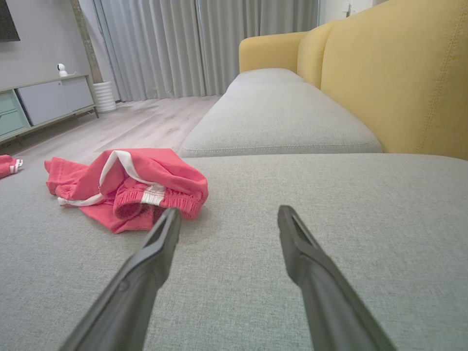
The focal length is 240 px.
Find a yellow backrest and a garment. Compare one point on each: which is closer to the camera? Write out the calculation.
Yellow backrest: pixel (430, 60), depth ≈ 46.7 cm
Garment: pixel (137, 182), depth ≈ 26.5 cm
Comparison: 26.5 < 46.7
Closer: garment
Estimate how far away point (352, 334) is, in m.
0.055
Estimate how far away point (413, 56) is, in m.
0.513
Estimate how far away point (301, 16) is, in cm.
301.2
